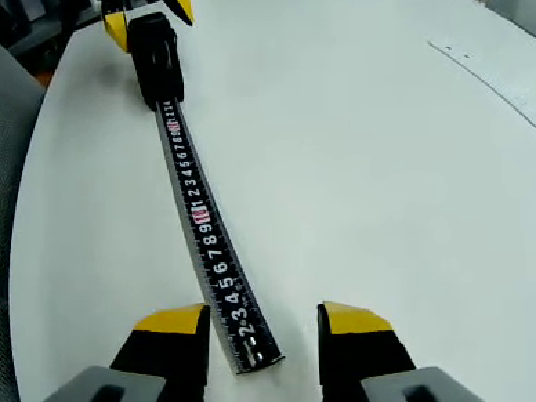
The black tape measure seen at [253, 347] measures 25 millimeters across.
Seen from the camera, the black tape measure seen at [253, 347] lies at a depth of 127 millimeters.
